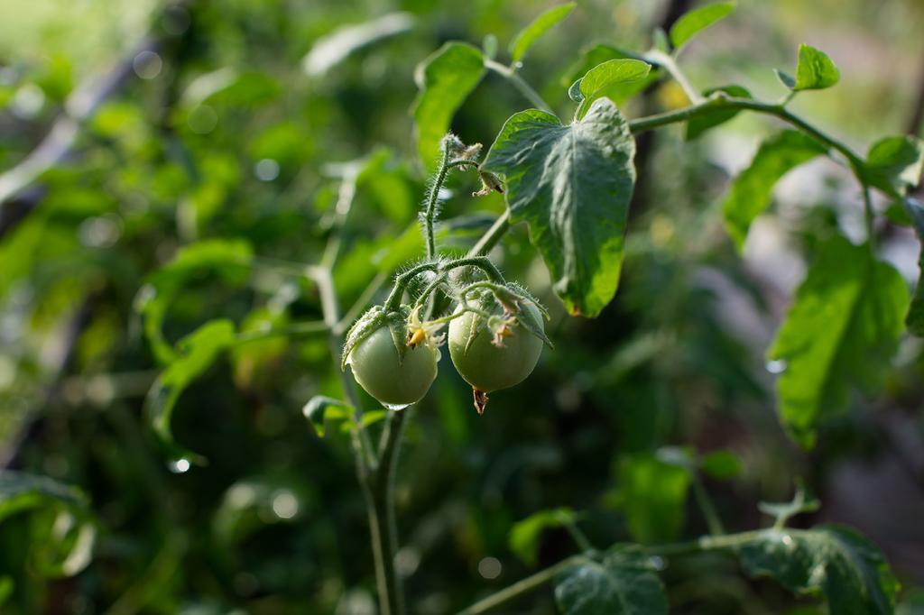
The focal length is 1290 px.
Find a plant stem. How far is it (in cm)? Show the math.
Position in the image: (370, 466)
Opposite edges: (322, 267), (400, 613)
Size in pixels = √((400 − 322)² + (613 − 267)²) = 355 px
Actual size ≈ 11.1 cm
Depth = focal length × actual size / size in pixels = 1290 × 11.1 / 355 = 40.3 cm
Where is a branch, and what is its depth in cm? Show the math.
Position in the image: (748, 106)
Opposite edges: (630, 121), (861, 158)
Size in pixels = √((861 − 630)² + (158 − 121)²) = 234 px
Actual size ≈ 6.9 cm
Depth = focal length × actual size / size in pixels = 1290 × 6.9 / 234 = 38.0 cm
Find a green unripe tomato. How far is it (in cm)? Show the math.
Position in the image: (492, 356)
Opposite edges: (449, 350), (539, 354)
Size in pixels = √((539 − 449)² + (354 − 350)²) = 90 px
Actual size ≈ 2.3 cm
Depth = focal length × actual size / size in pixels = 1290 × 2.3 / 90 = 33.0 cm
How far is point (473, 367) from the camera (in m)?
0.336
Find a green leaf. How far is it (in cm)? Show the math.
Position in the image: (571, 196)
Opposite edges: (554, 116), (595, 314)
Size in pixels = √((595 − 554)² + (314 − 116)²) = 202 px
Actual size ≈ 4.9 cm
Depth = focal length × actual size / size in pixels = 1290 × 4.9 / 202 = 31.3 cm
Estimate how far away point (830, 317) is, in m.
0.455
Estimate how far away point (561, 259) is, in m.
0.312
